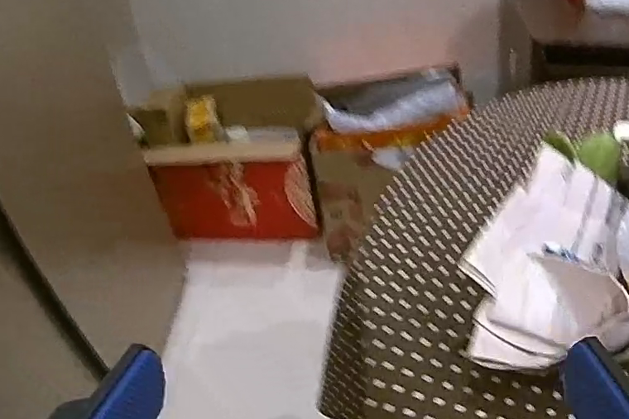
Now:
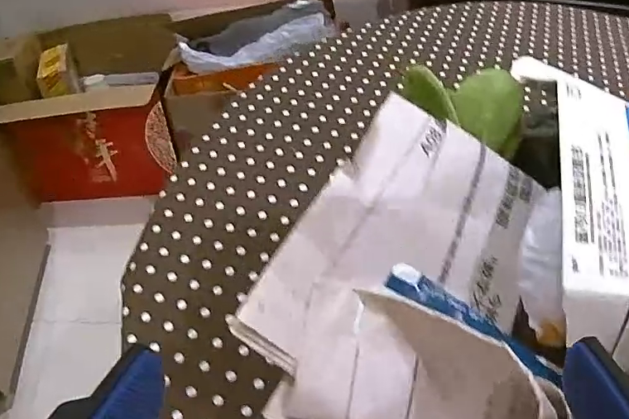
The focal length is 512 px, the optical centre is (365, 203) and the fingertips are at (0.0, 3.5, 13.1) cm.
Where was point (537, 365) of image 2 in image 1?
out of view
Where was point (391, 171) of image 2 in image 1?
[545, 188]
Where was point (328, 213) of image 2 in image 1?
[512, 209]
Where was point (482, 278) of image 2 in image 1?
[596, 254]
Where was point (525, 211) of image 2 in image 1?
[621, 214]
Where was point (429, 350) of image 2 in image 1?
[567, 286]
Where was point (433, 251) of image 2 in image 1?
[568, 236]
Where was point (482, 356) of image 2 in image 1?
[599, 286]
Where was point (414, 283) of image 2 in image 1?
[558, 252]
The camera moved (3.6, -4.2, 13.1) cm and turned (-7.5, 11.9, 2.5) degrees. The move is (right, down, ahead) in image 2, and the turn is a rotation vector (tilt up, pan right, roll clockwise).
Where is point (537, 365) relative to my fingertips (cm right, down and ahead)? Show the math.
In image 1: out of view, so can't triangulate
Estimated depth ≈ 16.4 cm
Right of the camera ≈ 6.0 cm
Down from the camera ≈ 5.6 cm
From the fingertips = (right, down, depth) - fingertips = (6.0, 5.6, 16.4) - (0.0, 3.5, 13.1) = (6.0, 2.1, 3.3) cm
Is that point where the fingertips would close? no
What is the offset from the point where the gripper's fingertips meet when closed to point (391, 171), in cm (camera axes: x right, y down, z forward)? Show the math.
In image 1: (545, 188)
Lens distortion: small
Corrected for the turn = (545, 188) rotated by (7.5, -11.9, -2.5) degrees = (431, 117)
Disparity in y = 117 - 171 = -54 px
Pixels from centre = 117 - 203 = -86 px
Depth = (focal length * move down - pixels from centre * move ahead) / disparity = (512 * (-4.2) - (-86) * 13.1) / (-54) = (-2150.4 - (-1126.6)) / (-54) = -1023.8 / (-54) = 19.0 cm
Right of the camera = (x - centre x) * depth / focal length = (391 - 365) * 19.0 / 512 = 1.0 cm
Down from the camera = (y - centre y) * depth / focal length = (171 - 203) * 19.0 / 512 = -1.2 cm
From the fingertips = (right, down, depth) - fingertips = (1.0, -1.2, 19.0) - (0.0, 3.5, 13.1) = (1.0, -4.7, 5.9) cm
Is that point where the fingertips would close? no
